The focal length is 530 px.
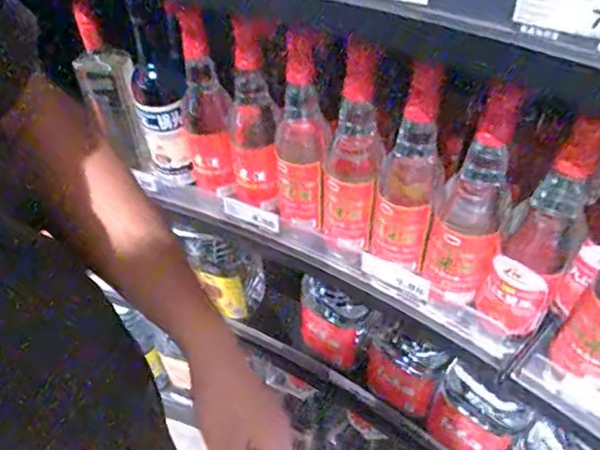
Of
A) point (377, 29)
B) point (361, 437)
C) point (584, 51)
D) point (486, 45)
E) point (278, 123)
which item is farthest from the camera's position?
point (361, 437)

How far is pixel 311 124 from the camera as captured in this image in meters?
0.639

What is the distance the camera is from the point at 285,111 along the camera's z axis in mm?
639

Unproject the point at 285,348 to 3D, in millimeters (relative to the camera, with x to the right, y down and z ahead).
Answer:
(-26, 224, 949)

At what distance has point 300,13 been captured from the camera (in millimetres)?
513

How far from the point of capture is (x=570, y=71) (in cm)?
40.0

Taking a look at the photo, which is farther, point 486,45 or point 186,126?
point 186,126

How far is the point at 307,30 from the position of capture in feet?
1.730

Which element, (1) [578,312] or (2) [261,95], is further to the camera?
(2) [261,95]

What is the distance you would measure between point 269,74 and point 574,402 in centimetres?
47.4

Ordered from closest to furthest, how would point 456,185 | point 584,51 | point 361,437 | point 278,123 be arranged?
point 584,51 < point 456,185 < point 278,123 < point 361,437

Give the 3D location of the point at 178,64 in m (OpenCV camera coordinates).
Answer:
(-0.151, -0.197, 0.661)

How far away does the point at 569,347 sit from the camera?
543 mm

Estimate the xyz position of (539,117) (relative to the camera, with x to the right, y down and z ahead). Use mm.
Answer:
(193, -86, 461)

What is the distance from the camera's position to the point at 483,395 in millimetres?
668

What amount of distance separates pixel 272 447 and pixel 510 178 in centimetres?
34.5

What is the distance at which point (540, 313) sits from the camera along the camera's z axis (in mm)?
565

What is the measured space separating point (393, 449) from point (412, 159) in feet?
1.855

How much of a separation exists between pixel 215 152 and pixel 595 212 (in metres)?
0.438

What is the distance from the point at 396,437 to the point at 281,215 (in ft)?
1.513

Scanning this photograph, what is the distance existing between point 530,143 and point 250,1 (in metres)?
0.296

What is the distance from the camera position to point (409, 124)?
56.6 cm

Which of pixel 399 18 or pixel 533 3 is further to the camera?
pixel 399 18
